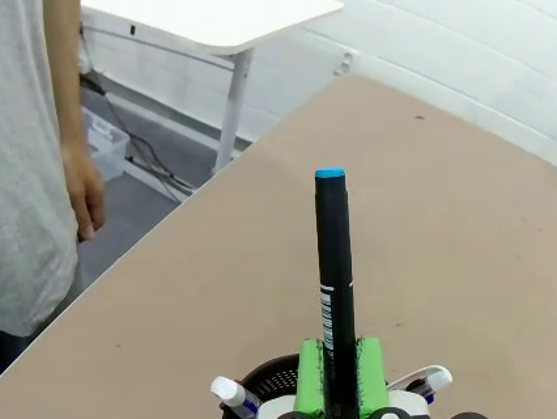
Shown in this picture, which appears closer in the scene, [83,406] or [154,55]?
[83,406]

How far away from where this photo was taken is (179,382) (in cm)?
27.6

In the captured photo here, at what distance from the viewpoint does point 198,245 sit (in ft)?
1.22

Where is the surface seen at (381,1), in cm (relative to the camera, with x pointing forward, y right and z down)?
(154.1, 34.8, -73.8)

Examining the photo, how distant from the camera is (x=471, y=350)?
339 millimetres

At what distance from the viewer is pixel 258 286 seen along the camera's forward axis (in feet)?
1.15

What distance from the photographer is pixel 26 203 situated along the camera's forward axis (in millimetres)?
380

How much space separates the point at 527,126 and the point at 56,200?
62.12 inches

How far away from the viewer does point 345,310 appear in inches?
4.98

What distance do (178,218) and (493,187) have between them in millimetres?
382

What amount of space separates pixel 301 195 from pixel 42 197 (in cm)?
24.5

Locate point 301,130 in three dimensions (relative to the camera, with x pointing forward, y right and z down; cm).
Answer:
(54.7, 2.6, -9.2)

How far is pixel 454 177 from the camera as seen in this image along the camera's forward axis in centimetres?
54.0

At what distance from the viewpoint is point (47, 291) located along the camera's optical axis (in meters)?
0.44

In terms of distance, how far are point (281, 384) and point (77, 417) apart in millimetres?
138

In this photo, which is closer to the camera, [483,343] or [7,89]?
[7,89]

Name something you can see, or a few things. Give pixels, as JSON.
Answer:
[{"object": "dark pen", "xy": [334, 271]}]

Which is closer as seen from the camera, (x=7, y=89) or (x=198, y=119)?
(x=7, y=89)
